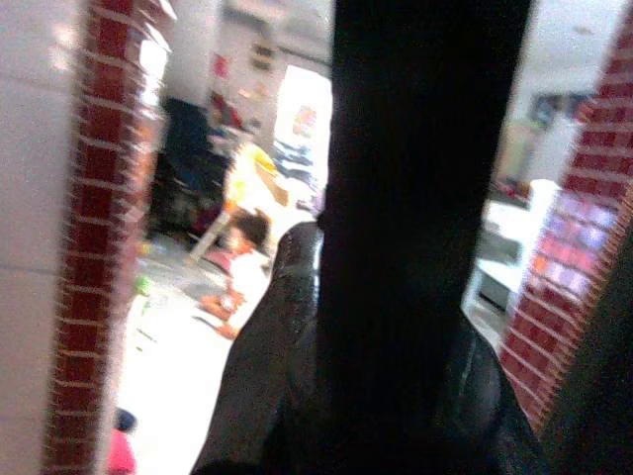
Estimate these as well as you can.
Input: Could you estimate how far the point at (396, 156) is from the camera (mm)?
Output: 56 mm
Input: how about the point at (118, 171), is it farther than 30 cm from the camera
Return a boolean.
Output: True
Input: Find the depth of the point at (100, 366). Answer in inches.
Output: 24.0 in
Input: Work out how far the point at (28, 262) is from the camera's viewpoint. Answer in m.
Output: 0.546 m
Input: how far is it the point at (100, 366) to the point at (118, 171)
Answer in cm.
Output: 30.3 cm
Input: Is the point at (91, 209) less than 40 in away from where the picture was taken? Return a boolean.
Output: True
